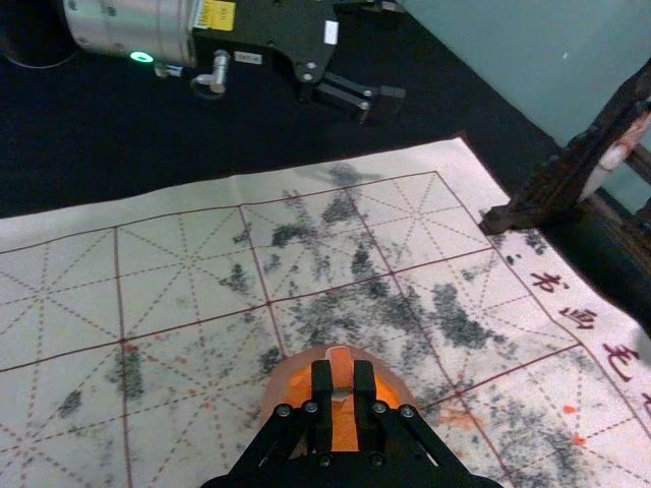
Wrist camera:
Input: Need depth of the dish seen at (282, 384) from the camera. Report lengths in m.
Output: 0.237 m
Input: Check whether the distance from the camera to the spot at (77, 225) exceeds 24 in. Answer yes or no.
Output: No
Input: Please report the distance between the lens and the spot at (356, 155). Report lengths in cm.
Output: 39.9 cm
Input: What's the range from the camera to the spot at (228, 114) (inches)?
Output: 16.5 in
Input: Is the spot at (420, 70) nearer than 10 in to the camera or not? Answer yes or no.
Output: No
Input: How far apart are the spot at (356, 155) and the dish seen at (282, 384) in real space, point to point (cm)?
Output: 24.3 cm
